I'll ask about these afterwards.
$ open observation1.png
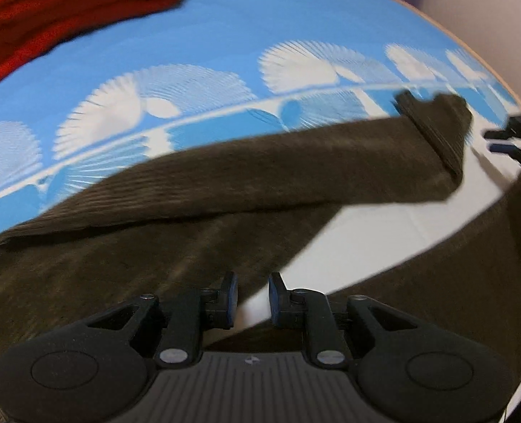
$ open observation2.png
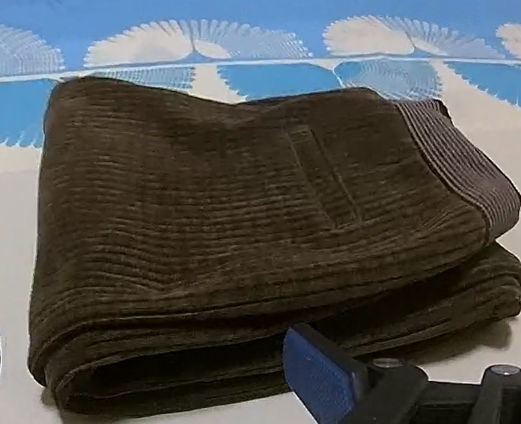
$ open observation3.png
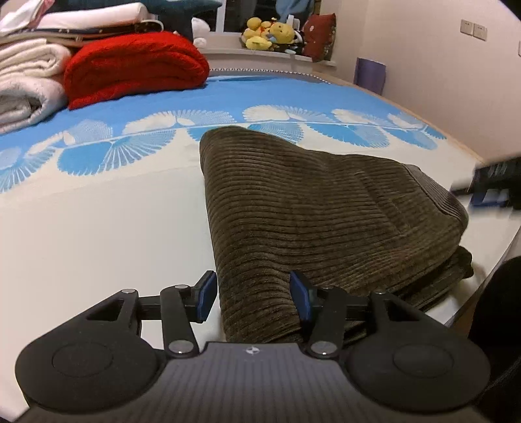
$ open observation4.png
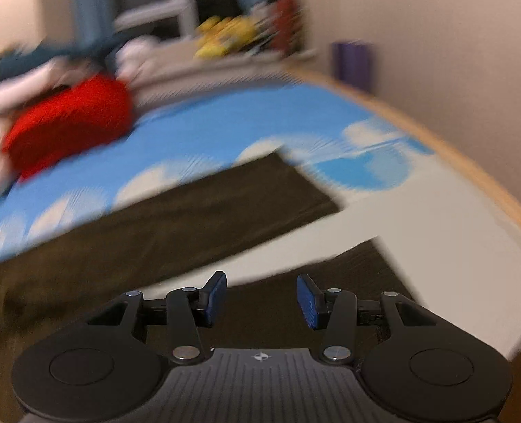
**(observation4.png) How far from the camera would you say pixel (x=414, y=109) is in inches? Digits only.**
37.0

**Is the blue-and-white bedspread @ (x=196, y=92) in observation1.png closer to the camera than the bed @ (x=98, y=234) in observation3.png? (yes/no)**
no

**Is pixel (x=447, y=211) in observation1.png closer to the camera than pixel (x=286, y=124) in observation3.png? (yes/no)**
yes

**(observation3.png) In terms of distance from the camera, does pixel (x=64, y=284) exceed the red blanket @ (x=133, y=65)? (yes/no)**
no

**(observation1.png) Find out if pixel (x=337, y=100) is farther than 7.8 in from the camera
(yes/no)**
yes

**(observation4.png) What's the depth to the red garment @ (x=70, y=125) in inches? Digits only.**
26.5

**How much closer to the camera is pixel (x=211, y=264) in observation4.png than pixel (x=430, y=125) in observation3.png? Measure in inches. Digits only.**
15.3

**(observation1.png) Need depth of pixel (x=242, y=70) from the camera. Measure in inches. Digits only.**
14.3

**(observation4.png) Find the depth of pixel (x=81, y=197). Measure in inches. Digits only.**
22.0

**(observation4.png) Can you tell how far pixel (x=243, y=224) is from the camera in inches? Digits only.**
16.7

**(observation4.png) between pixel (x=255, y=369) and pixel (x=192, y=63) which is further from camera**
pixel (x=192, y=63)

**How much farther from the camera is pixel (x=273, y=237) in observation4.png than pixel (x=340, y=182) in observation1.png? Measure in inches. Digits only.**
6.1

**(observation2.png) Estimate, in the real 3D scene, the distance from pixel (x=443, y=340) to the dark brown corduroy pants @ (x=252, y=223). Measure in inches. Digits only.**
5.7

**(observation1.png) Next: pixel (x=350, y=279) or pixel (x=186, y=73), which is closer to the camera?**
pixel (x=350, y=279)

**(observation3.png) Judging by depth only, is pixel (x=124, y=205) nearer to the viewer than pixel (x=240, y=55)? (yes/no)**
yes

